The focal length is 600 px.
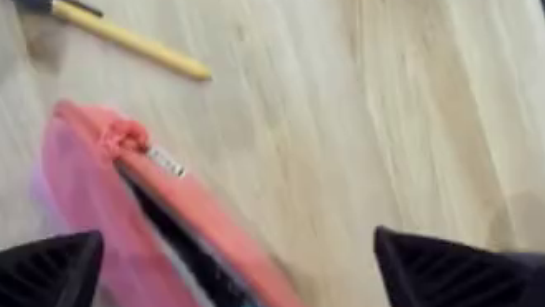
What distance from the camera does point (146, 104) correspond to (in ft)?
1.361

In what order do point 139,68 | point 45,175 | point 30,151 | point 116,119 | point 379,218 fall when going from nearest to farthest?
point 116,119 < point 45,175 < point 30,151 < point 139,68 < point 379,218

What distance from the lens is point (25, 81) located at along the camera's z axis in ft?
1.289

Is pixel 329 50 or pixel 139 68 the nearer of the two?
pixel 139 68

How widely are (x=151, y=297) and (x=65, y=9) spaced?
0.664ft

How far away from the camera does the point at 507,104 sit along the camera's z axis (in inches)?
19.80

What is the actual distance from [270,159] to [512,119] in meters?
0.207

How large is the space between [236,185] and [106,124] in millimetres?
130

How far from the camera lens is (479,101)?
1.625 ft

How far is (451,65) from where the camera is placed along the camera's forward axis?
49.2 centimetres

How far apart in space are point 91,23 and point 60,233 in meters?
0.141

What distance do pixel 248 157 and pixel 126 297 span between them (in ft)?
0.464

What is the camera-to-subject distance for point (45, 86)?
0.396 metres

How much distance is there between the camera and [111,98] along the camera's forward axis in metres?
0.408

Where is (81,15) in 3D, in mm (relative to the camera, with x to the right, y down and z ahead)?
(-127, -91, 401)

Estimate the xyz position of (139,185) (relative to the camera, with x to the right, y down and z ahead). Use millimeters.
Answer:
(-71, 17, 317)

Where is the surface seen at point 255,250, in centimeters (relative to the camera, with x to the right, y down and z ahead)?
(-1.1, 5.8, 35.7)

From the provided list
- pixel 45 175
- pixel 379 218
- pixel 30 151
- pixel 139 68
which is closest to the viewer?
pixel 45 175

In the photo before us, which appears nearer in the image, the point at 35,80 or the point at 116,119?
the point at 116,119

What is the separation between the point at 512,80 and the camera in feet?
1.664

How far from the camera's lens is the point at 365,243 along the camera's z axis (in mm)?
449

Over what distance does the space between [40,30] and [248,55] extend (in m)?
0.144

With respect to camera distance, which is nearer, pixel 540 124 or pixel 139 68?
pixel 139 68
